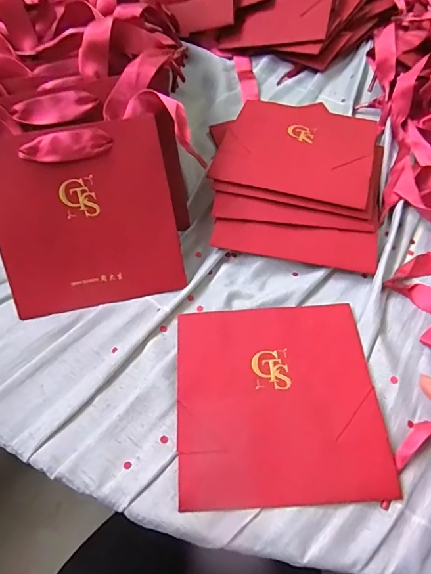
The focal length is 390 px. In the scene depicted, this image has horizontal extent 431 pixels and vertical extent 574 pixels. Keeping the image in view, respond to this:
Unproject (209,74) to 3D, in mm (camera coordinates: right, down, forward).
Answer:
(-8, -263, 479)

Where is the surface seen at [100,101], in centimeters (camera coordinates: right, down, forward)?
(-8.8, -14.2, 29.6)

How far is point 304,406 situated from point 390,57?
37.7 cm

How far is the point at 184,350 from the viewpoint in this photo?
0.299 metres

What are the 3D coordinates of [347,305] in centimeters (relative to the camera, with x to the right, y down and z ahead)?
(10.8, 1.5, 31.5)

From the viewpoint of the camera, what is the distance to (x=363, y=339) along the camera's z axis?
0.978 ft

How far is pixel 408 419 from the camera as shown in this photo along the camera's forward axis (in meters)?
0.272

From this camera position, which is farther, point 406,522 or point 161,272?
point 161,272

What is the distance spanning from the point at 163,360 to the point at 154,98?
0.656ft

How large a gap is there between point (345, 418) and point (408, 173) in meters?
0.242

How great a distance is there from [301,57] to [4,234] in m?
0.420

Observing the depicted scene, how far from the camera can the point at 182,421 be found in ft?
0.883

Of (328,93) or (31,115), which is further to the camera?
(328,93)

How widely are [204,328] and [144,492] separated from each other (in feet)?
0.397

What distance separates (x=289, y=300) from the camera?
320 millimetres

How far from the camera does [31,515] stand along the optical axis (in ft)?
3.130

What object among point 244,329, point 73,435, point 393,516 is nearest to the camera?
point 393,516

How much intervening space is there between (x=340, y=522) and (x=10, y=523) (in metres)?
0.975

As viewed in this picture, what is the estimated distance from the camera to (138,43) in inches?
12.11

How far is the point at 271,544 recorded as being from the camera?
0.235m

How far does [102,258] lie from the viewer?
31.8 cm

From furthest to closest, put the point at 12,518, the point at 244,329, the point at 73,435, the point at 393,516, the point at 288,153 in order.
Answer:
1. the point at 12,518
2. the point at 288,153
3. the point at 244,329
4. the point at 73,435
5. the point at 393,516

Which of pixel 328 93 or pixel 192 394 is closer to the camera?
pixel 192 394
